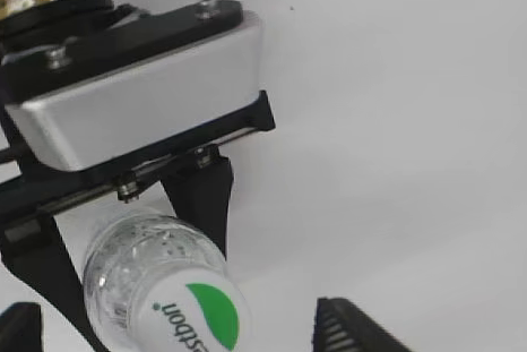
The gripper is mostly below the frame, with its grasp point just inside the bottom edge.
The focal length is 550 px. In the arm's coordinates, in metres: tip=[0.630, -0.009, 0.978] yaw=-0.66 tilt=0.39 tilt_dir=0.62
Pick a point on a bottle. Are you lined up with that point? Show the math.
Bottle: at (164, 301)
Where the gripper would land: (173, 322)
Offset right in the image: about -0.002 m
Offset up in the image: about 0.006 m
Image right, in the arm's axes = (cos(yaw), sin(yaw)) = (cos(-0.66), sin(-0.66)) = (0.790, -0.613)
Image up, in the arm's axes = (-sin(yaw), cos(yaw)) = (0.613, 0.790)
Move = offset right * image right + offset up * image up = -0.002 * (0.790, -0.613) + 0.006 * (0.613, 0.790) = (0.002, 0.006) m
New position = tip + move = (0.630, -0.009) + (0.002, 0.006) = (0.632, -0.003) m
Distance to move = sqrt(0.002^2 + 0.006^2) = 0.006 m
Lined up (within 0.02 m)? 0.006 < 0.02, so yes
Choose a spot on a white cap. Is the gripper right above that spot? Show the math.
White cap: at (189, 319)
Where the gripper would land: (173, 322)
Offset right in the image: about 0.004 m
Offset up in the image: about 0.001 m
Image right, in the arm's axes = (cos(yaw), sin(yaw)) = (cos(-0.66), sin(-0.66)) = (0.790, -0.613)
Image up, in the arm's axes = (-sin(yaw), cos(yaw)) = (0.613, 0.790)
Move = offset right * image right + offset up * image up = 0.004 * (0.790, -0.613) + 0.001 * (0.613, 0.790) = (0.004, -0.002) m
New position = tip + move = (0.630, -0.009) + (0.004, -0.002) = (0.634, -0.011) m
Distance to move = sqrt(0.004^2 + (-0.002)^2) = 0.004 m
Lined up (within 0.02 m)? 0.004 < 0.02, so yes
